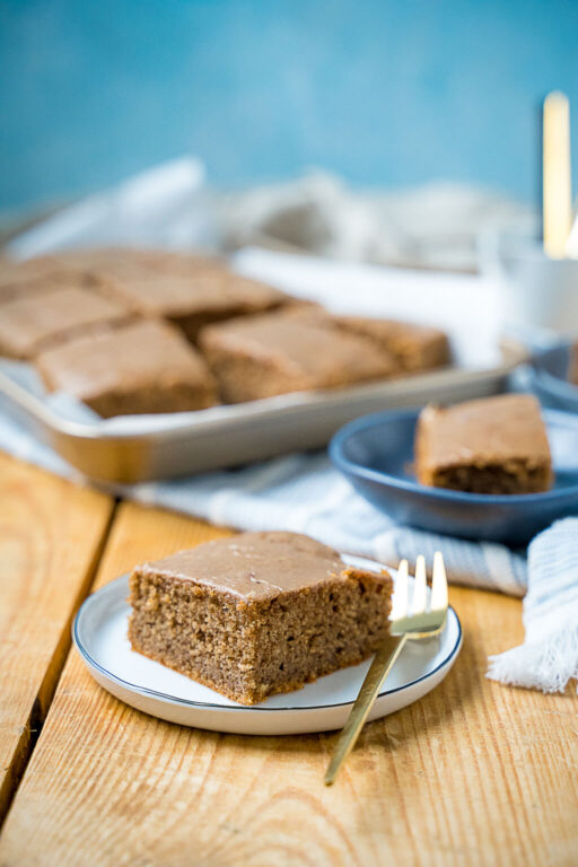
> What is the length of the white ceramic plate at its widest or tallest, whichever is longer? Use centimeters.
13.9
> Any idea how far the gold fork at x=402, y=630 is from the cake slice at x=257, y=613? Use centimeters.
6.9
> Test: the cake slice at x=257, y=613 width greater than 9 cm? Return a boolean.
false
